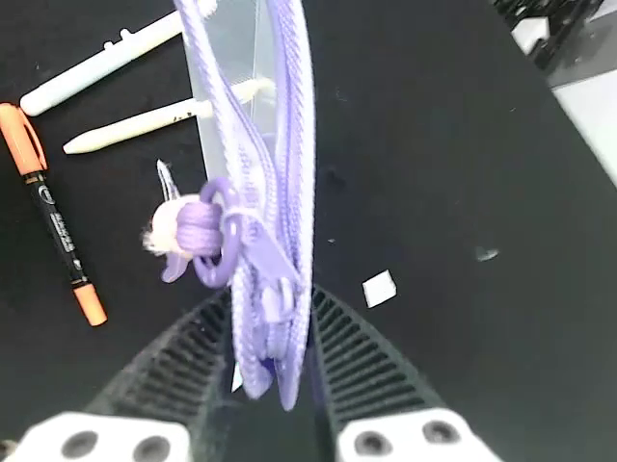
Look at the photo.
Which sits in front relative to the camera, the spot at pixel (433,96) or the spot at pixel (147,48)? Answer in JSON. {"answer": "spot at pixel (147,48)"}
Which is the closer of the two, the spot at pixel (160,137) or the spot at pixel (596,203)? Answer in JSON. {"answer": "spot at pixel (160,137)"}
Which has more distance from the camera: the spot at pixel (158,427) or the spot at pixel (40,364)? Answer in JSON. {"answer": "spot at pixel (40,364)"}
Give me the range from the camera to the spot at pixel (152,152). [centimeters] Answer in JSON. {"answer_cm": 29.5}
Based on this photo, what's the distance between the spot at pixel (147,48) and the spot at pixel (433,96)? [centimeters] Answer in JSON. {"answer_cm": 23.0}
